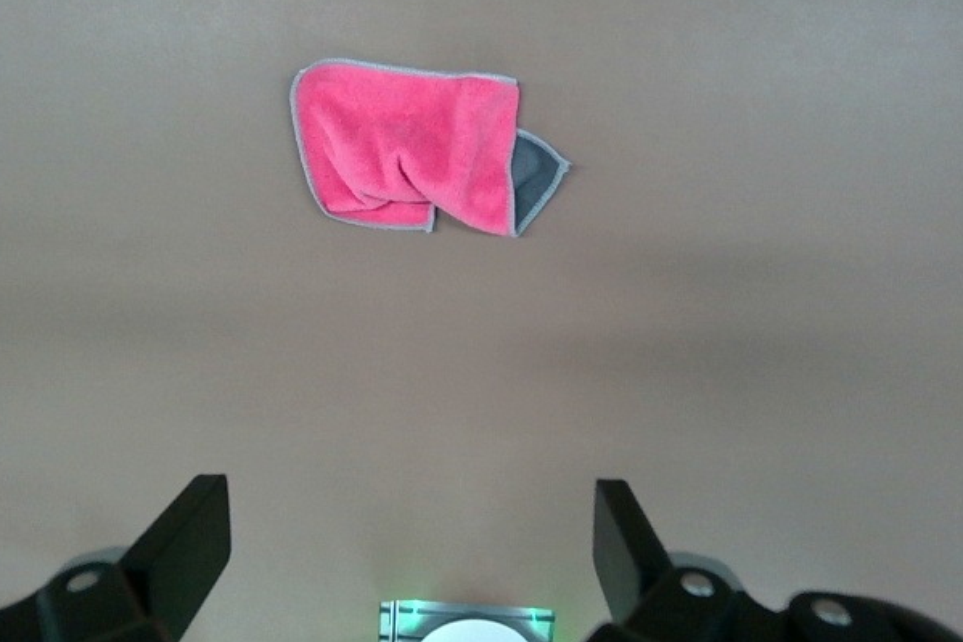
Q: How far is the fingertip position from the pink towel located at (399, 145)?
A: 41.5 centimetres
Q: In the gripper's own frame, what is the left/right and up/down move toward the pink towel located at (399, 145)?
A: 3.7 centimetres to the left, 11.9 centimetres up
